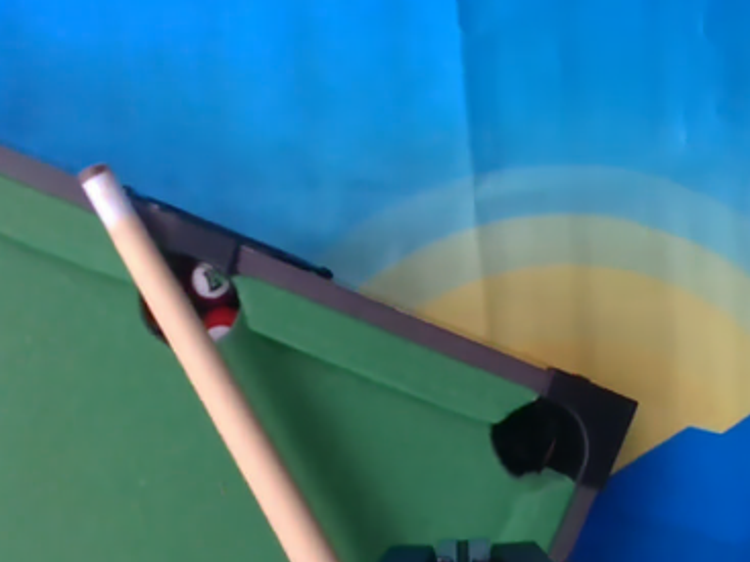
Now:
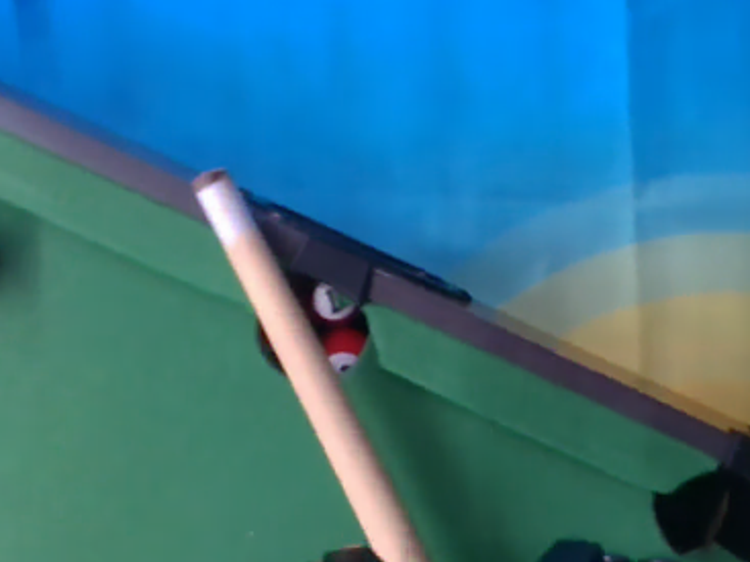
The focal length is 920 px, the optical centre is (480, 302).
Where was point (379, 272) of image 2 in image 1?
[244, 249]
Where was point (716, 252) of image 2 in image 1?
[544, 230]
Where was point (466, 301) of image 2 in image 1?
[328, 276]
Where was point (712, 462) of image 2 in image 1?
[532, 394]
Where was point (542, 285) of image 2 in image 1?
[397, 263]
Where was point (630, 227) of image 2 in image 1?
[471, 213]
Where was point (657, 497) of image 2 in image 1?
[492, 428]
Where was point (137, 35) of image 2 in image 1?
[28, 58]
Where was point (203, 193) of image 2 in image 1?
[87, 184]
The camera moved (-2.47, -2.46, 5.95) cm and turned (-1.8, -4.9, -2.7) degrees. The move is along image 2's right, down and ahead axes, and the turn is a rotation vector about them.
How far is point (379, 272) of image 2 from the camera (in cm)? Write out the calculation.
Match in image 1: (244, 249)
Lens distortion: small
With the camera's turn undone = (244, 249) rotated by (1.8, 4.9, 2.7) degrees = (329, 212)
Shift in y = 212 − 272 = -60 px
Pixels from centre = 212 − 302 = -90 px
Depth = (focal length × move down − pixels from centre × move ahead) / shift = (920 × (-2.46) − (-90) × 5.95) / (-60) = (-2263.2 − (-535.5)) / (-60) = -1727.7 / (-60) = 28.8 cm
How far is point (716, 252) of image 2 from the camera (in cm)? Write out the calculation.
Match in image 1: (544, 230)
Lens distortion: small
With the camera's turn undone = (544, 230) rotated by (1.8, 4.9, 2.7) degrees = (628, 205)
Shift in x = 628 − 716 = -88 px
Pixels from centre = 628 − 480 = 148 px
Depth = (focal length × move right − pixels from centre × move ahead) / shift = (920 × (-2.47) − 148 × 5.95) / (-88) = (-2272.4 − 880.6) / (-88) = -3153 / (-88) = 35.8 cm
